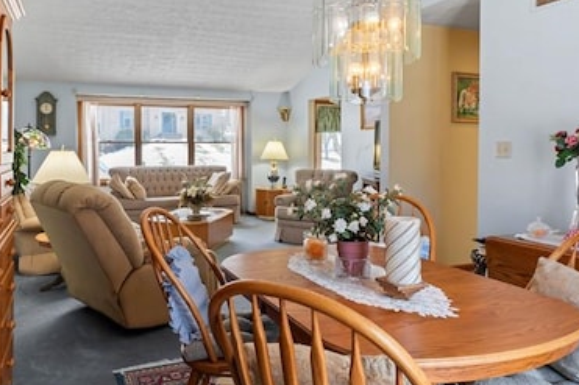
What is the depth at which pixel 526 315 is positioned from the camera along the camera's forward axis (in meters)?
1.48

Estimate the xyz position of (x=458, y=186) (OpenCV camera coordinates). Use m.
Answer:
(1.62, -0.09, 4.68)

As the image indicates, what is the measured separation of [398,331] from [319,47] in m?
1.86

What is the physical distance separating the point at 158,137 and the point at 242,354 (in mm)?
6882

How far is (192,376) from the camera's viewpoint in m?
1.78

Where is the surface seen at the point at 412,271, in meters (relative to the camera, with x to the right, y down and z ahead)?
(0.40, 0.25, 1.61)

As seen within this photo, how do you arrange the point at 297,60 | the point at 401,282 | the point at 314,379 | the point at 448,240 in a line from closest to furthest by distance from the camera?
the point at 314,379 < the point at 401,282 < the point at 448,240 < the point at 297,60

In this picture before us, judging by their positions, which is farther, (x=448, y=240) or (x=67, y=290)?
(x=448, y=240)

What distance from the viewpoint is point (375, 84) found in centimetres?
258

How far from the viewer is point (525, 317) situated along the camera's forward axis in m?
1.47

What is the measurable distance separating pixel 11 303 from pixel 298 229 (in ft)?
12.4

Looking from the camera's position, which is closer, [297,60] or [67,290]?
[67,290]

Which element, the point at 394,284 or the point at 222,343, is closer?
the point at 222,343

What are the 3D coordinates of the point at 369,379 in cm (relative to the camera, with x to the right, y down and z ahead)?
(18, 43, 116)

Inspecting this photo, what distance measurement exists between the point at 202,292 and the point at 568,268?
4.35 feet

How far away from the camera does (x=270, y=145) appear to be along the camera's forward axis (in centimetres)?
787

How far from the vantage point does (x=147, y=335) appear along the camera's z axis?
2964mm

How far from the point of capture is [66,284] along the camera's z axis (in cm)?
356

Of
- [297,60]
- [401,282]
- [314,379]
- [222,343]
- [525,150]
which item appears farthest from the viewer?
[297,60]

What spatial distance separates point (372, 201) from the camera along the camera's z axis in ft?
5.72

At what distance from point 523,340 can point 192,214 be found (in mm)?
3978

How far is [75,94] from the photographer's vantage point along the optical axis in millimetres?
6574

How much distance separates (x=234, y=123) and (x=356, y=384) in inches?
291
